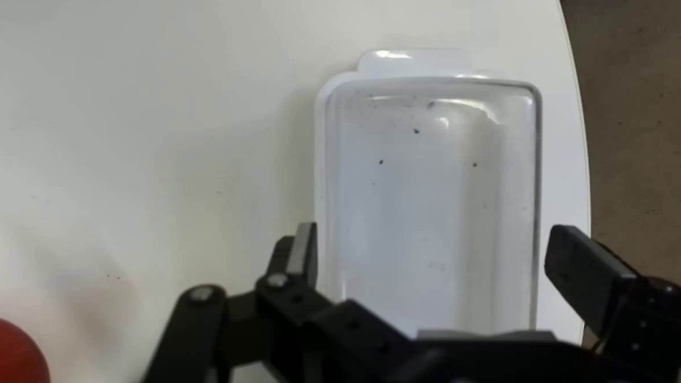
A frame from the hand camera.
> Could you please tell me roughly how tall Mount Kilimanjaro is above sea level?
About 5,895 metres
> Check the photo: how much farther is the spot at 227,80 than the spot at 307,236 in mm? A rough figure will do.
About 99 mm.
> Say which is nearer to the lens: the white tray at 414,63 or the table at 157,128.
the white tray
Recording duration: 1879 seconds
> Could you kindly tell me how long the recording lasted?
1879 seconds
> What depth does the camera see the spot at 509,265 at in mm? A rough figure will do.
Around 227 mm.
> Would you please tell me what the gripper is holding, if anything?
Nothing
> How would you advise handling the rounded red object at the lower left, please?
Grip it gently and steadily so that it doesn't roll away.
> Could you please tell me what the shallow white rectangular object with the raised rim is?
A white tray
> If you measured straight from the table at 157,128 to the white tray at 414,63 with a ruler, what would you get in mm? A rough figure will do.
It's about 150 mm.
